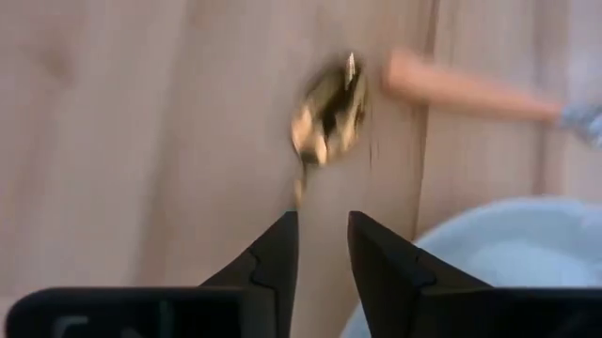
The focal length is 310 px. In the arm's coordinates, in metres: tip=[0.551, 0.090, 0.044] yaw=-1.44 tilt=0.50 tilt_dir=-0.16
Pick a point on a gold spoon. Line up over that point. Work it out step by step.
Gold spoon: pixel (326, 123)
Where the gripper would land: (305, 217)
Gap right in the image ≈ 0.008 m
Gap up in the image ≈ 0.045 m
Image right, in the arm's axes = (cos(yaw), sin(yaw)) = (cos(-1.44), sin(-1.44)) = (0.130, -0.991)
Image up, in the arm's axes = (-sin(yaw), cos(yaw)) = (0.991, 0.130)
Move = gap right × image right + gap up × image up = 0.008 × (0.130, -0.991) + 0.045 × (0.991, 0.130) = (0.046, -0.002) m
Goal = tip + move = (0.551, 0.090) + (0.046, -0.002) = (0.597, 0.088) m
Distance to move = √(0.046² + (-0.002)²) = 0.046 m
Already lined up (within 0.02 m)? 0.046 ≥ 0.02, so no
